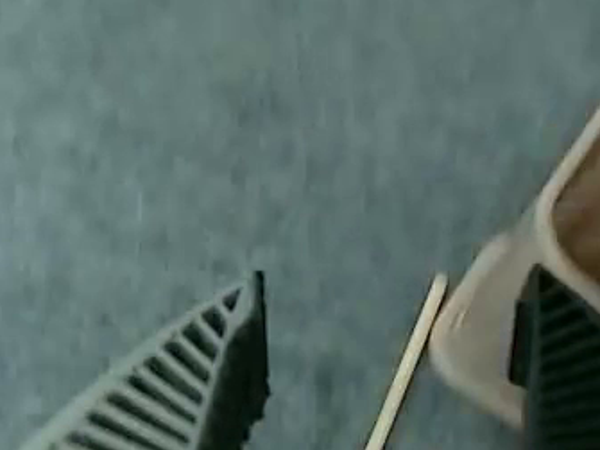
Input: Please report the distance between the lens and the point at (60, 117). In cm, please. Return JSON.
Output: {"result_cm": 36.1}
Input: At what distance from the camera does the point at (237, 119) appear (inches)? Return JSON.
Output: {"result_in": 14.3}
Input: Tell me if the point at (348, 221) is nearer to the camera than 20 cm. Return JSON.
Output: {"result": false}
